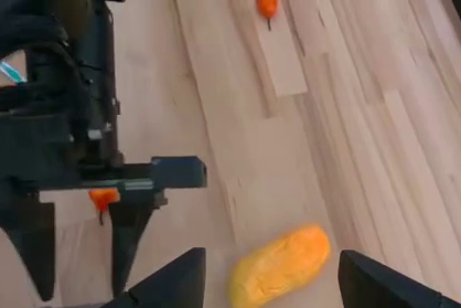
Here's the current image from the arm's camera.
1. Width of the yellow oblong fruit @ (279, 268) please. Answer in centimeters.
Roughly 4.9 cm
